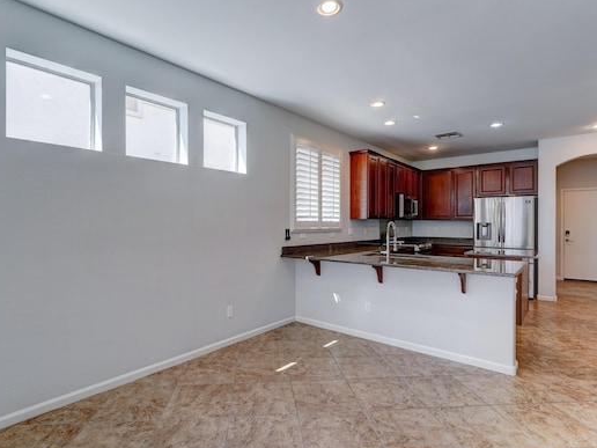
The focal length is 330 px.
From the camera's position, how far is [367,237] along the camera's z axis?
19.5 feet

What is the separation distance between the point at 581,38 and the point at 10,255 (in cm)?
437

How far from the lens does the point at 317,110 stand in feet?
13.9

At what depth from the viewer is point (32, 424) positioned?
2.10m

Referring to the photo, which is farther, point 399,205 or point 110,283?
point 399,205

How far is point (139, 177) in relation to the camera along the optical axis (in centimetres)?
277

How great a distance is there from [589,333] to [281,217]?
391 centimetres

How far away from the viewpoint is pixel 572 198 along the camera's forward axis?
24.9ft

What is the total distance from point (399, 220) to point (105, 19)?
6.26 m

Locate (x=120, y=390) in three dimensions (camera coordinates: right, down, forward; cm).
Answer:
(-140, 131, 257)

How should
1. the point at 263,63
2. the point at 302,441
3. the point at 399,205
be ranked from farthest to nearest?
1. the point at 399,205
2. the point at 263,63
3. the point at 302,441

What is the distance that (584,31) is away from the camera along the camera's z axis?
2.54 m

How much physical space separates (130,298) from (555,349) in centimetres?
424

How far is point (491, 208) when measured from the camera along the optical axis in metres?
6.20

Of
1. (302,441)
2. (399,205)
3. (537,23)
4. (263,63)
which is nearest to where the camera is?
(302,441)

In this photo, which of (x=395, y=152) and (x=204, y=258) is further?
(x=395, y=152)

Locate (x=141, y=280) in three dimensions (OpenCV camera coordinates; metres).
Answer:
(-1.34, 0.48, 2.79)

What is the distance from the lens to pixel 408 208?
6.54m

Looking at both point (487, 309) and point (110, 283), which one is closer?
point (110, 283)

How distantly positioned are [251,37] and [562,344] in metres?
4.39

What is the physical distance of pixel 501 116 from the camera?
453 cm

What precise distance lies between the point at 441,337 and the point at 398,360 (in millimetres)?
507

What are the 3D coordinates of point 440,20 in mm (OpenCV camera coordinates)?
(975, -1409, 2355)
